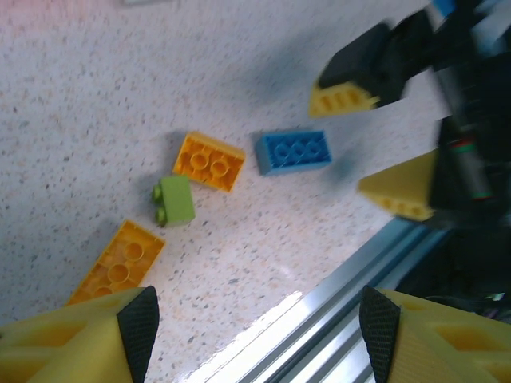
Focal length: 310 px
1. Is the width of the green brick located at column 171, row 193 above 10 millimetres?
yes
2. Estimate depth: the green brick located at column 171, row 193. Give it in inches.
Roughly 8.3 inches from the viewpoint.
